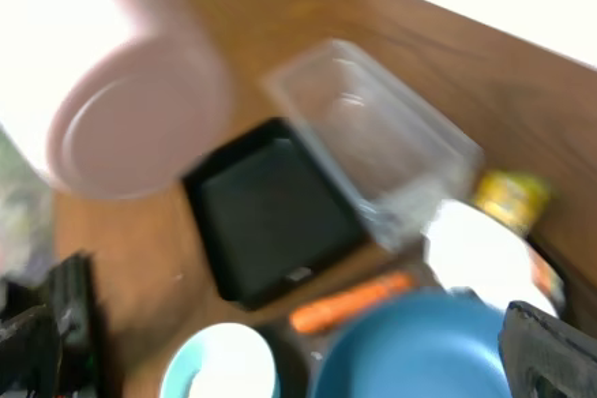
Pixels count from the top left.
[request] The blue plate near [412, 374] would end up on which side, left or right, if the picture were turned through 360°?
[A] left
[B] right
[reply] [B]
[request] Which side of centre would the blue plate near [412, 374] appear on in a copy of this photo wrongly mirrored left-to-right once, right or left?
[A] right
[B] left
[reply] [B]
